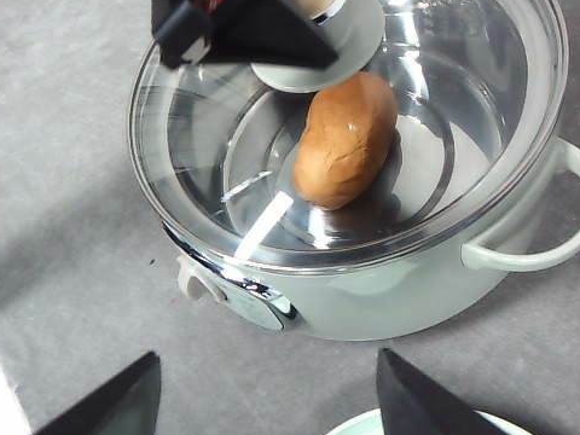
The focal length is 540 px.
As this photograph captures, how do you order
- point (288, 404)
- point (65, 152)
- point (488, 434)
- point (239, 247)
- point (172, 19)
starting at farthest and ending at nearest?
point (65, 152) → point (288, 404) → point (239, 247) → point (172, 19) → point (488, 434)

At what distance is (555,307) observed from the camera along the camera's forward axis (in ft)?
1.156

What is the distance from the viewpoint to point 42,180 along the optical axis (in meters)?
0.523

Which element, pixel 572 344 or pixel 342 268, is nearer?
pixel 342 268

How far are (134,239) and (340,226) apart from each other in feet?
0.619

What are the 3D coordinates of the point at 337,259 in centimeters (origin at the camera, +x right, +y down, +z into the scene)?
(2.3, 2.0, 26.0)

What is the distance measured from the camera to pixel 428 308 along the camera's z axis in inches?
12.28

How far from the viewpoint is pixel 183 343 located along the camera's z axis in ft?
1.335

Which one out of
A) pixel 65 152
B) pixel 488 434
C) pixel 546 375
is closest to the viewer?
pixel 488 434

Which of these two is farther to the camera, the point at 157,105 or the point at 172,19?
the point at 157,105

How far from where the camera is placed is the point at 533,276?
36.5 centimetres

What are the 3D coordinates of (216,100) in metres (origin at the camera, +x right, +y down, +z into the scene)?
(-0.052, -0.083, 0.392)

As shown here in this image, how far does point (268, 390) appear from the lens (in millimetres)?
374

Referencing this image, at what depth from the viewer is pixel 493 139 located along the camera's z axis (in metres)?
0.349

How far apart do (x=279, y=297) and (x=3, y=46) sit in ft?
1.752

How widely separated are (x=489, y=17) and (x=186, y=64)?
0.181 m

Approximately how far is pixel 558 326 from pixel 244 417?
0.692 feet

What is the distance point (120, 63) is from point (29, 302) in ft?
0.857

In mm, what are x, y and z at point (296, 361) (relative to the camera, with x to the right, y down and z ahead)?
(5, 101, 379)

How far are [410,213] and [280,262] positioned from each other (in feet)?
0.432

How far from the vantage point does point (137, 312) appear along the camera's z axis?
43.0 centimetres

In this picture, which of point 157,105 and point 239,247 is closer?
point 239,247

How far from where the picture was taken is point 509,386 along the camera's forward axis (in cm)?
33.8
